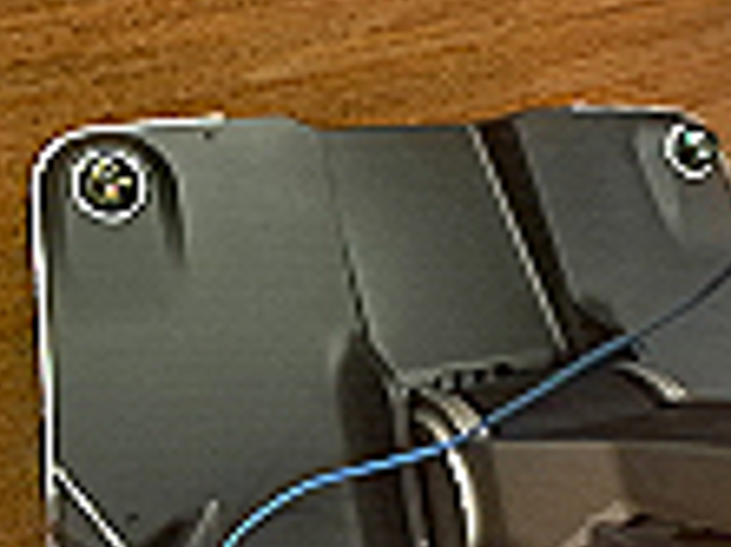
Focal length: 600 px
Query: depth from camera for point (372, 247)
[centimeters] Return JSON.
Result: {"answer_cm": 51.1}
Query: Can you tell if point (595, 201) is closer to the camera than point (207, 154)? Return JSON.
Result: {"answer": false}
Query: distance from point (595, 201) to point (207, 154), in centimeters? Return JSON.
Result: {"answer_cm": 35.9}
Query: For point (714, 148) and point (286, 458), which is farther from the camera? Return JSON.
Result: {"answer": "point (714, 148)"}
